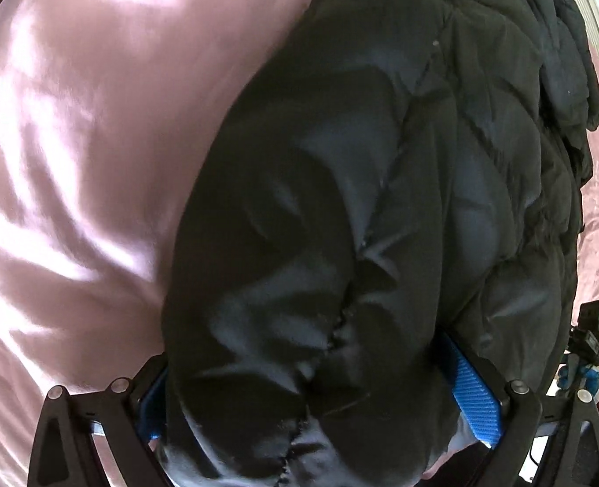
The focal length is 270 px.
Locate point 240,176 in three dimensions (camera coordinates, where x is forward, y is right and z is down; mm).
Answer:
(80, -18, -20)

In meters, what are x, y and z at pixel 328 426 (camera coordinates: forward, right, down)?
(0.069, 0.008, 0.055)

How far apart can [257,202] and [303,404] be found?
62 millimetres

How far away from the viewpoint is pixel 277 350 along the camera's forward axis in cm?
7.4

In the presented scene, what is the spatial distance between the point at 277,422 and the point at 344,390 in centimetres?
2.3

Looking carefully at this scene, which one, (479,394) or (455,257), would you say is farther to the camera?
(455,257)

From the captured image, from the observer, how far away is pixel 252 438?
63 mm

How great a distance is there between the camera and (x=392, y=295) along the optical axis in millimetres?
84

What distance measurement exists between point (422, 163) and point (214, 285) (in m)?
0.082

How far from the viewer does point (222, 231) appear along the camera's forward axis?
78 mm

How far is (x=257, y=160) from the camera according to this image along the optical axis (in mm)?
79

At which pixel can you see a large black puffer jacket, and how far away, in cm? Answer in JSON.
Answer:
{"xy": [382, 197], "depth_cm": 8.6}

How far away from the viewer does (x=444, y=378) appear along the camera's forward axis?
8.8cm

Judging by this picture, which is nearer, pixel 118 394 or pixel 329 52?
pixel 118 394

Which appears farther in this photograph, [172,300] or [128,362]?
[128,362]

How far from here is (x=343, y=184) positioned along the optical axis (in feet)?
0.271

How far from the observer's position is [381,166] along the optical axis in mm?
85

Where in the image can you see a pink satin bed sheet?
(74, 161)

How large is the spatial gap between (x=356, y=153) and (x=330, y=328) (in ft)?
0.178
